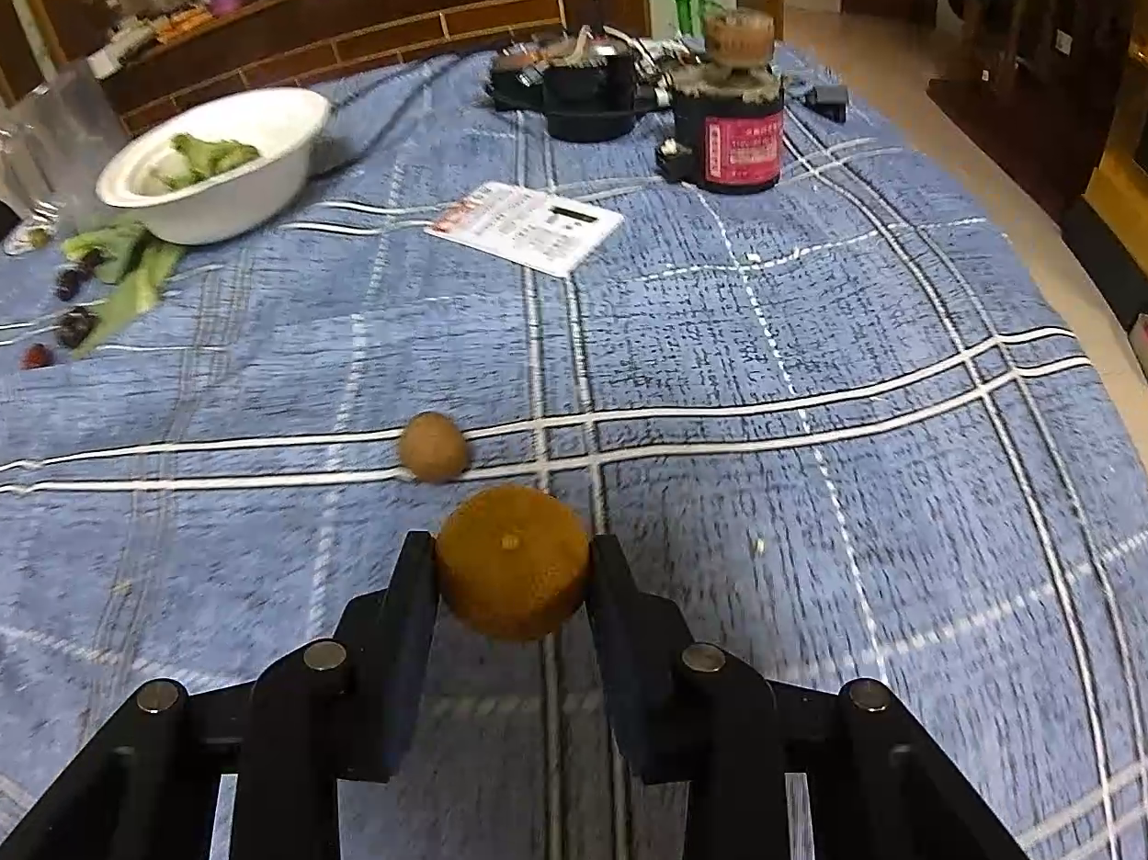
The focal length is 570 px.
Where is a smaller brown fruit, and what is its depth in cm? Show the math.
Position in the image: (435, 446)
Edge pixels: (397, 447), (468, 447)
Size in pixels = 468 − 397 = 71 px
True size ≈ 2.1 cm
Depth = focal length × true size / size in pixels = 570 × 2.1 / 71 = 16.9 cm
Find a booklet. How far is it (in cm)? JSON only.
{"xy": [527, 224], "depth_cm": 25.8}
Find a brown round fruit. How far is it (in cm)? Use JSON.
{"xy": [512, 562], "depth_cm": 10.4}
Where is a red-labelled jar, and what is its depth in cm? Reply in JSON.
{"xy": [730, 128], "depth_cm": 22.7}
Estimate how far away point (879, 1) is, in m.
2.71
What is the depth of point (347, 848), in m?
0.11
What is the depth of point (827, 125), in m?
0.27
